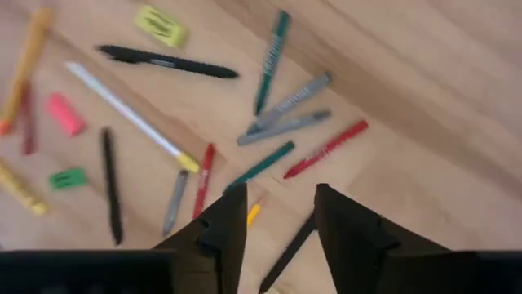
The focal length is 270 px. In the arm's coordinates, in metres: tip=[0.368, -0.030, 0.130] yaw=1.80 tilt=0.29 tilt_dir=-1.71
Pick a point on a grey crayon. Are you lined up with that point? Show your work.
Grey crayon: at (312, 118)
Spot straight below the gripper: (312, 133)
Error right in the picture: about 0.000 m
Error up in the picture: about 0.012 m
Picture right, in the arm's axes = (cos(yaw), sin(yaw)) = (cos(1.80), sin(1.80)) = (-0.227, 0.974)
Picture up, in the arm's axes = (-sin(yaw), cos(yaw)) = (-0.974, -0.227)
Move = error right * picture right + error up * picture up = 0.000 * (-0.227, 0.974) + 0.012 * (-0.974, -0.227) = (-0.012, -0.003) m
Goal = tip + move = (0.368, -0.030) + (-0.012, -0.003) = (0.356, -0.033) m
Distance to move = sqrt((-0.012)^2 + (-0.003)^2) = 0.012 m
Lined up (within 0.02 m)? 0.012 < 0.02, so yes
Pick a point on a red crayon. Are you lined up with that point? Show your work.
Red crayon: at (356, 129)
Spot straight below the gripper: (312, 133)
Error right in the picture: about 0.036 m
Error up in the picture: about 0.005 m
Picture right, in the arm's axes = (cos(yaw), sin(yaw)) = (cos(1.80), sin(1.80)) = (-0.227, 0.974)
Picture up, in the arm's axes = (-sin(yaw), cos(yaw)) = (-0.974, -0.227)
Move = error right * picture right + error up * picture up = 0.036 * (-0.227, 0.974) + 0.005 * (-0.974, -0.227) = (-0.013, 0.034) m
Goal = tip + move = (0.368, -0.030) + (-0.013, 0.034) = (0.355, 0.004) m
Distance to move = sqrt((-0.013)^2 + 0.034^2) = 0.036 m
Lined up (within 0.02 m)? 0.036 >= 0.02, so no
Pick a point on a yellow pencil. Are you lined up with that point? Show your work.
Yellow pencil: at (42, 17)
Spot straight below the gripper: (312, 133)
Error right in the picture: about -0.275 m
Error up in the picture: about 0.105 m
Picture right, in the arm's axes = (cos(yaw), sin(yaw)) = (cos(1.80), sin(1.80)) = (-0.227, 0.974)
Picture up, in the arm's axes = (-sin(yaw), cos(yaw)) = (-0.974, -0.227)
Move = error right * picture right + error up * picture up = -0.275 * (-0.227, 0.974) + 0.105 * (-0.974, -0.227) = (-0.040, -0.292) m
Goal = tip + move = (0.368, -0.030) + (-0.040, -0.292) = (0.328, -0.322) m
Distance to move = sqrt((-0.040)^2 + (-0.292)^2) = 0.295 m
Lined up (within 0.02 m)? 0.295 >= 0.02, so no
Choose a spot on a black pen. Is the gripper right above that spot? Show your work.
Black pen: at (122, 54)
Spot straight below the gripper: (312, 133)
Error right in the picture: about -0.182 m
Error up in the picture: about 0.068 m
Picture right, in the arm's axes = (cos(yaw), sin(yaw)) = (cos(1.80), sin(1.80)) = (-0.227, 0.974)
Picture up, in the arm's axes = (-sin(yaw), cos(yaw)) = (-0.974, -0.227)
Move = error right * picture right + error up * picture up = -0.182 * (-0.227, 0.974) + 0.068 * (-0.974, -0.227) = (-0.025, -0.193) m
Goal = tip + move = (0.368, -0.030) + (-0.025, -0.193) = (0.343, -0.223) m
Distance to move = sqrt((-0.025)^2 + (-0.193)^2) = 0.195 m
Lined up (within 0.02 m)? 0.195 >= 0.02, so no
